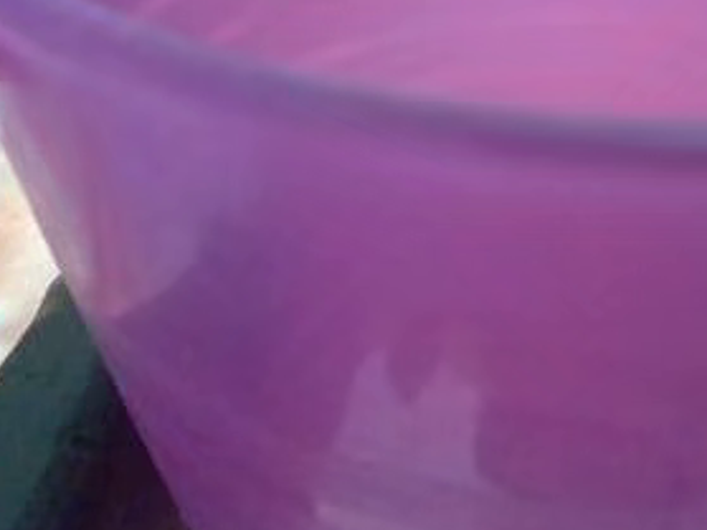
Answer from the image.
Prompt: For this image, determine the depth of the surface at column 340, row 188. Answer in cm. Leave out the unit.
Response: 4.7

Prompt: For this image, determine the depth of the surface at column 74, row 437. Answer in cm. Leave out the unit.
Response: 6.6

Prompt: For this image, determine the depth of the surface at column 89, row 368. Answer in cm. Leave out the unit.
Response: 7.0

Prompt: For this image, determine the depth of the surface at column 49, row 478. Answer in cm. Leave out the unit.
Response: 6.3

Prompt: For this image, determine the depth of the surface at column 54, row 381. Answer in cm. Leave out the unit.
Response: 6.9

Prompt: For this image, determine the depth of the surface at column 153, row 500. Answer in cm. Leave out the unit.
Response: 7.4

